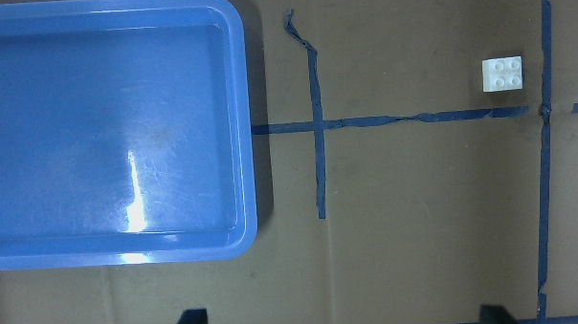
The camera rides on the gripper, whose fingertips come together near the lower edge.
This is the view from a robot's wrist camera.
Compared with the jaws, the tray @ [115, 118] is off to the left.
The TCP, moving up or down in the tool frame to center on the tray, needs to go 6.9 cm up.
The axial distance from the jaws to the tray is 31.2 cm.
